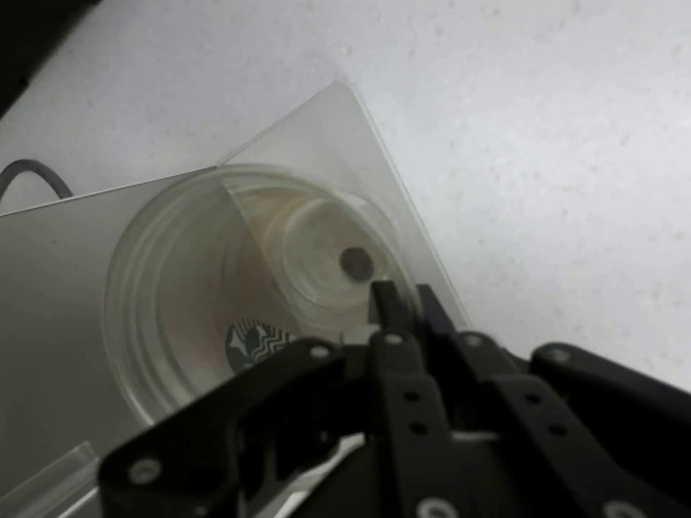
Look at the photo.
In camera coordinates, the spot at pixel (417, 311) has a depth of 15.5 cm.
The distance between the camera and the spot at pixel (404, 435) comes out to 8.7 cm.
The camera sees the spot at pixel (576, 90) at a depth of 24.4 cm.
Of the spot at pixel (264, 365) and the spot at pixel (440, 116), the camera is closer to the spot at pixel (264, 365).
The direct distance between the spot at pixel (440, 116) and the spot at pixel (539, 196) works out to 6.2 cm.
Going straight from the spot at pixel (417, 311) to the spot at pixel (597, 492) covers 8.2 cm.
Between the spot at pixel (597, 492) and the spot at pixel (539, 196), the nearer to the camera turns out to be the spot at pixel (597, 492).
